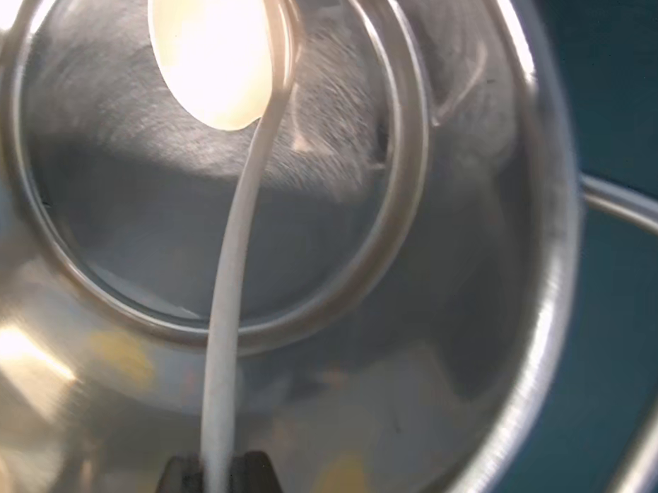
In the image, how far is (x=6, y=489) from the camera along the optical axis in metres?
0.178

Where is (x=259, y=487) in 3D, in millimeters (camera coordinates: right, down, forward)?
(-13, 39, 83)

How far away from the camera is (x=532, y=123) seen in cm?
11.9

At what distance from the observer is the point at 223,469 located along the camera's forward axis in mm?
84

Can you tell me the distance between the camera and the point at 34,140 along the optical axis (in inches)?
9.92

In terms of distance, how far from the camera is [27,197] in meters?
0.255

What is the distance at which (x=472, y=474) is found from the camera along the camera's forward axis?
0.146 metres

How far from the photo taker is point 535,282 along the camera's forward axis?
0.127 m

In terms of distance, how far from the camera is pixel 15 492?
0.179 metres

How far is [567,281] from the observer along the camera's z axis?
124 millimetres
